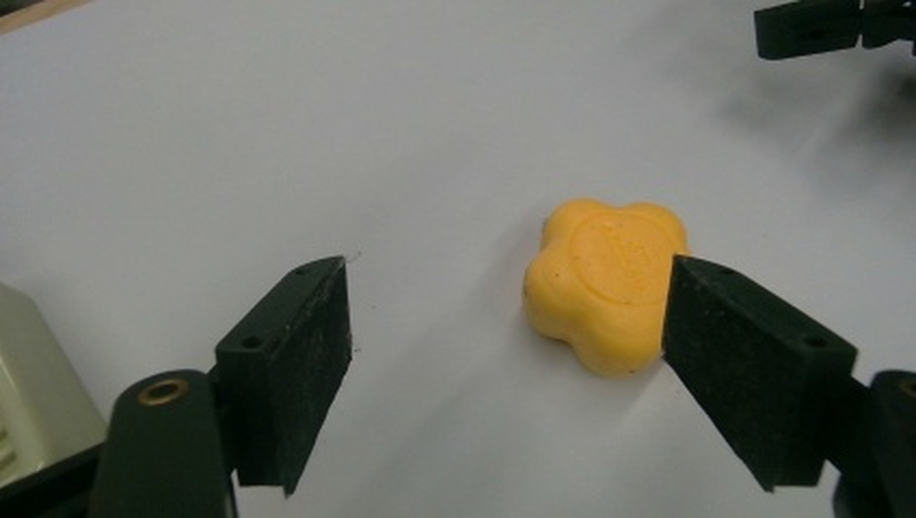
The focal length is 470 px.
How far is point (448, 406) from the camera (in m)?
0.165
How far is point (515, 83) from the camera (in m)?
0.260
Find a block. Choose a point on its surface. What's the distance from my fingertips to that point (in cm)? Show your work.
Where the fingertips would meet: pixel (498, 290), depth ≈ 11.4 cm
Block: pixel (608, 283), depth ≈ 15.2 cm
Ahead = object depth − fingertip depth = 15.2 − 11.4 = 3.8 cm
Right of the fingertips ≈ 3.9 cm
Down from the fingertips ≈ 0.0 cm
Total distance = √(ahead² + right² + down²) = √(3.8² + 3.9² + 0.0²) = 5.4 cm
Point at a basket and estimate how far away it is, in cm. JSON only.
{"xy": [33, 378], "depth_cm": 14.7}
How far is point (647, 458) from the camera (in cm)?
15.6
